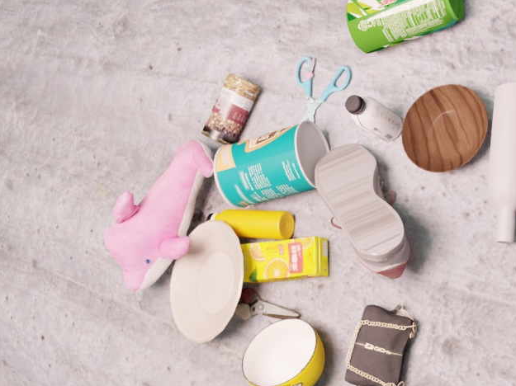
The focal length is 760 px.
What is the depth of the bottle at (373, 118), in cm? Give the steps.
Endpoints: (346, 100), (400, 133)
Physical span ≈ 8.6 cm
Span in pixels = sqrt((400 - 346)^2 + (133 - 100)^2) = 63 px
Distance = focal length * physical span / span in pixels = 760 * 8.6 / 63 = 103.7 cm
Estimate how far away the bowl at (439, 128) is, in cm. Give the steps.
Endpoints: (444, 84), (444, 172)
Physical span ≈ 11.6 cm
Span in pixels = 172 - 84 = 88 px
Distance = focal length * physical span / span in pixels = 760 * 11.6 / 88 = 100.2 cm
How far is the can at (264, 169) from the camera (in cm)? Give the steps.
Endpoints: (215, 184), (329, 148)
Physical span ≈ 17.6 cm
Span in pixels = sqrt((329 - 215)^2 + (184 - 148)^2) = 120 px
Distance = focal length * physical span / span in pixels = 760 * 17.6 / 120 = 111.5 cm
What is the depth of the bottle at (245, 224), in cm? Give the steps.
Endpoints: (207, 219), (294, 223)
Physical span ≈ 13.5 cm
Span in pixels = sqrt((294 - 207)^2 + (223 - 219)^2) = 87 px
Distance = focal length * physical span / span in pixels = 760 * 13.5 / 87 = 117.9 cm
